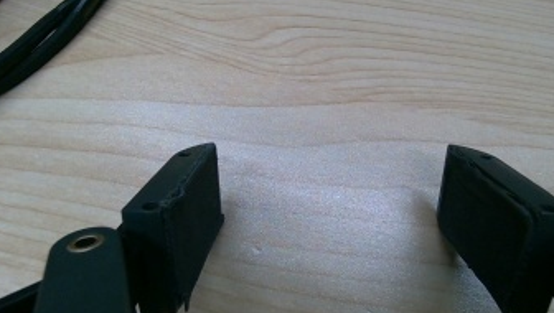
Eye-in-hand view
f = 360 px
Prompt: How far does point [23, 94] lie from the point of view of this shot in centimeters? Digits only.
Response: 13.4

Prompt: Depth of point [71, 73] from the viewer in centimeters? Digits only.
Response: 13.8

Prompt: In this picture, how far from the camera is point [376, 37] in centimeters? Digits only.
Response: 14.1

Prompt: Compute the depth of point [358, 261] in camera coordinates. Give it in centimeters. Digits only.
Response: 10.2

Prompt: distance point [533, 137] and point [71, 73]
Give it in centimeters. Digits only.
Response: 16.7

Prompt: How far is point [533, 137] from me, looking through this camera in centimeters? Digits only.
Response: 11.7

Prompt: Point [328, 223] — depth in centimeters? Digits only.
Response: 10.7

